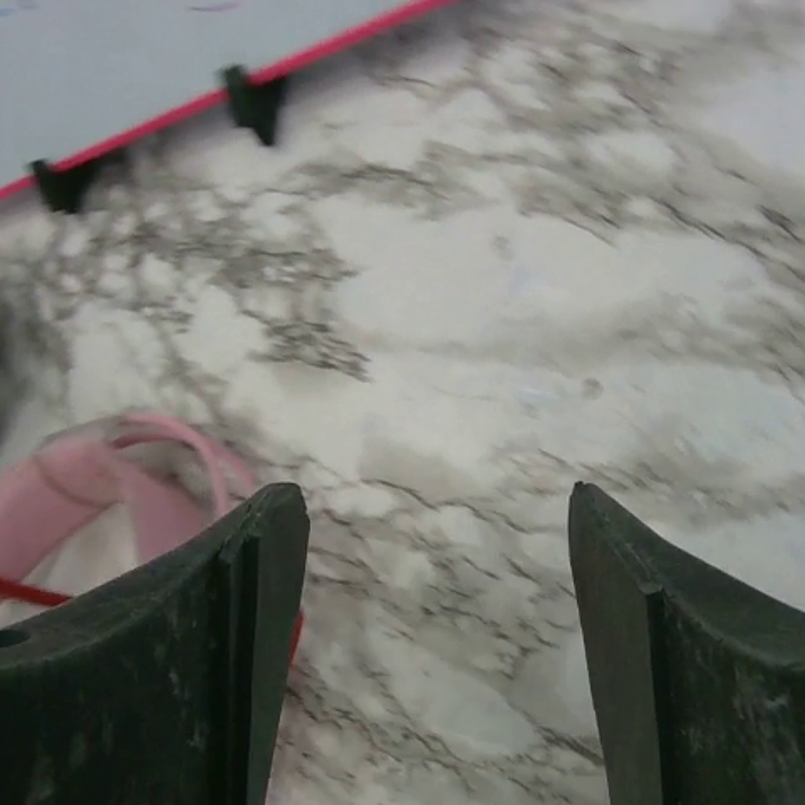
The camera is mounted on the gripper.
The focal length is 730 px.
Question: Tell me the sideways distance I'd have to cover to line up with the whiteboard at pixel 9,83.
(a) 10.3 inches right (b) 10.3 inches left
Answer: b

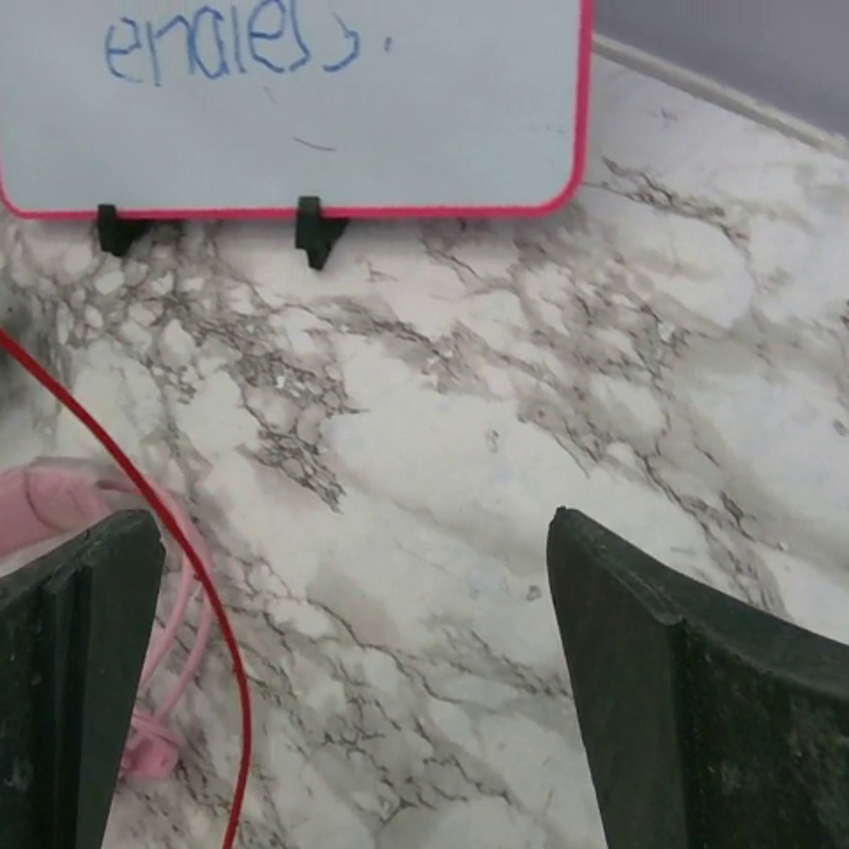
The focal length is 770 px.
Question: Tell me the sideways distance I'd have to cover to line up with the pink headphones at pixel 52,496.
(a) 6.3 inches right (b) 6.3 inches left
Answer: b

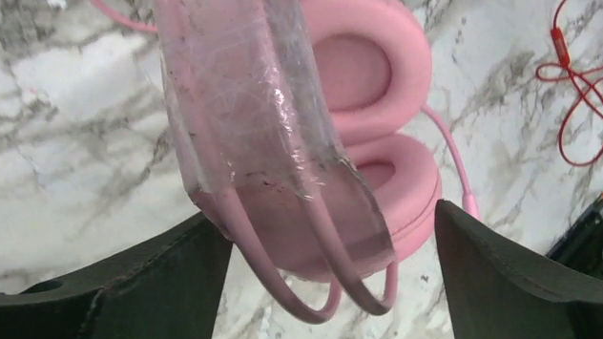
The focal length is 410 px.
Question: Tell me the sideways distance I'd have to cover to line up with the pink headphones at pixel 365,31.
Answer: 0.6 inches right

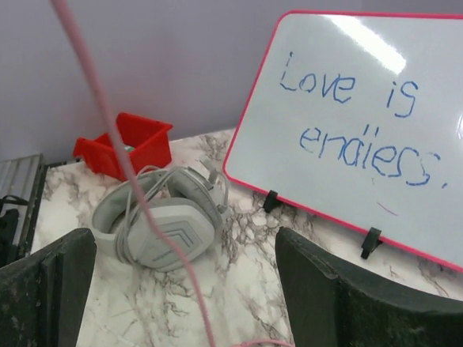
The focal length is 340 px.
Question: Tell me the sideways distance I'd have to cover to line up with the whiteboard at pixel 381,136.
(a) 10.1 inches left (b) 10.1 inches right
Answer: b

